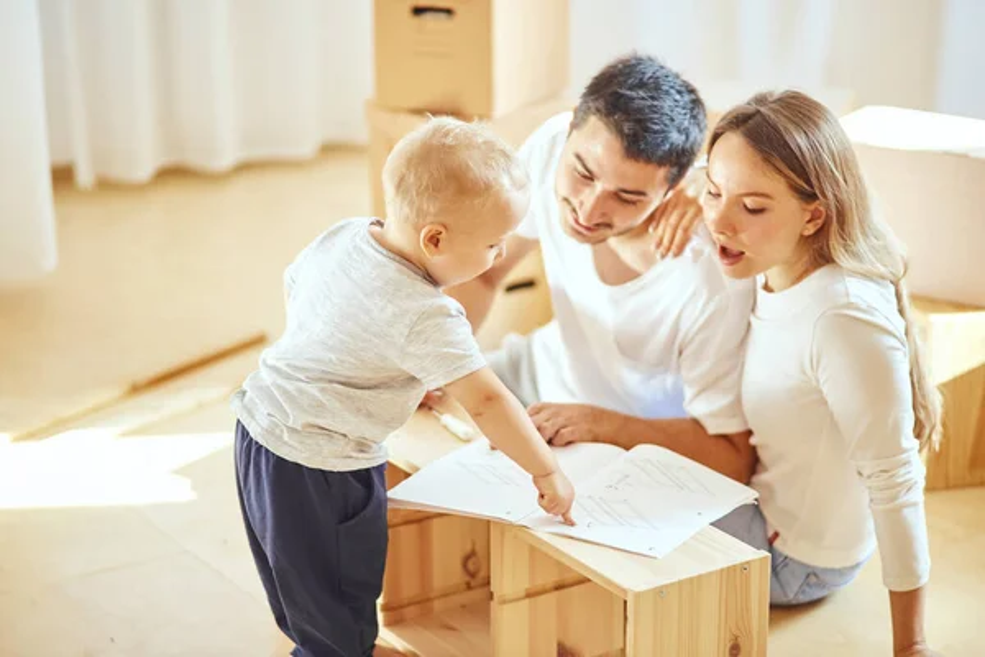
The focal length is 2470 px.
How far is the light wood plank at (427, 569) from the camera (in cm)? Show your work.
Opposite edges: (384, 572), (489, 547)
Physical span: about 13.9 cm
Span in the image = sqrt((489 - 384)^2 + (572 - 547)^2) = 108 px
Distance = focal length * physical span / span in the image = 2470 * 13.9 / 108 = 317.9 cm
